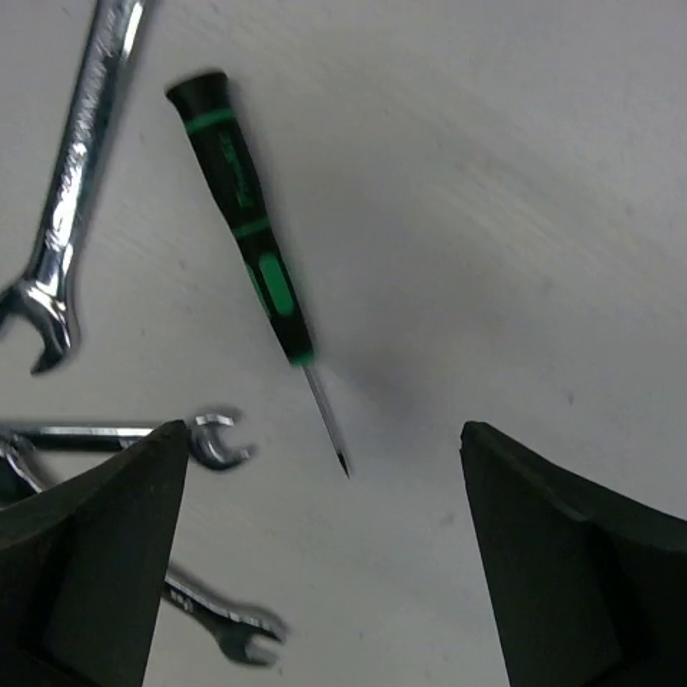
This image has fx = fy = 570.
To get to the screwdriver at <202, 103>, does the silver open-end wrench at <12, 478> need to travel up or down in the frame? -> up
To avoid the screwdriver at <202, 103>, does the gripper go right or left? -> right
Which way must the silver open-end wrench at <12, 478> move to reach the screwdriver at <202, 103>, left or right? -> right
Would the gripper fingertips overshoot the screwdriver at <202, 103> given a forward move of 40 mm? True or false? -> false
